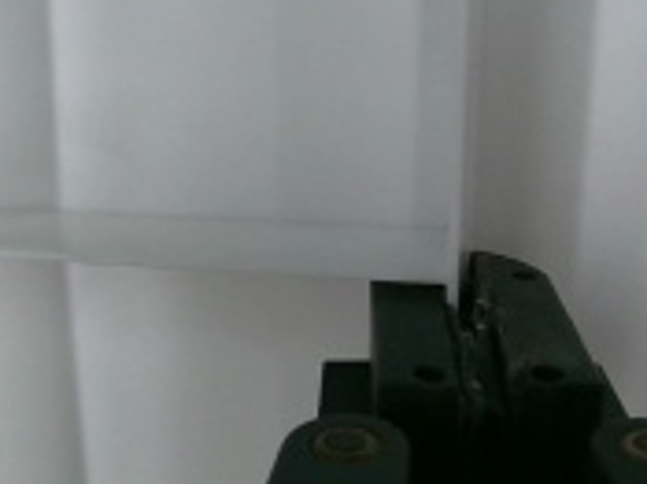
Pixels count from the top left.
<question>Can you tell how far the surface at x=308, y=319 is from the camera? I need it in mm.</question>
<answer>about 164 mm</answer>
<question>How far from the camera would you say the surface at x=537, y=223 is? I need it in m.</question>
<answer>about 0.153 m</answer>
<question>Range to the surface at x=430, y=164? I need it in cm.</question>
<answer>about 15.2 cm</answer>
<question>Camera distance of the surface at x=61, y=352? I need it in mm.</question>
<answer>about 179 mm</answer>
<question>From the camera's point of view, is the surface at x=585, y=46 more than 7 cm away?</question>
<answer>yep</answer>
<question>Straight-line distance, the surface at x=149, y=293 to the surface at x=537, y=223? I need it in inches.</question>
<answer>about 3.2 in</answer>
